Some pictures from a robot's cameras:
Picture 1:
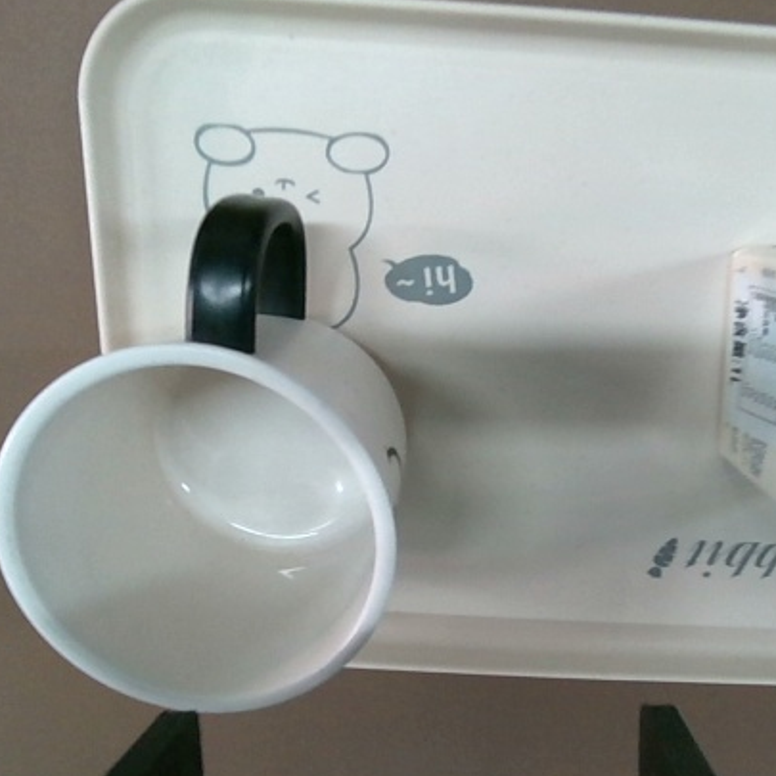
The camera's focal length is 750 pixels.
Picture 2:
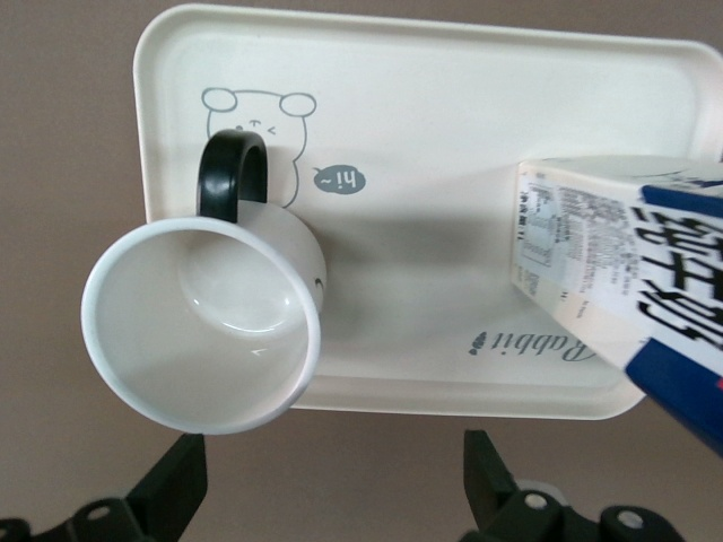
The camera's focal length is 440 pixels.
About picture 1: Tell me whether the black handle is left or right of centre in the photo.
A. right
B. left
B
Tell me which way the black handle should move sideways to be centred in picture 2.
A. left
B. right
B
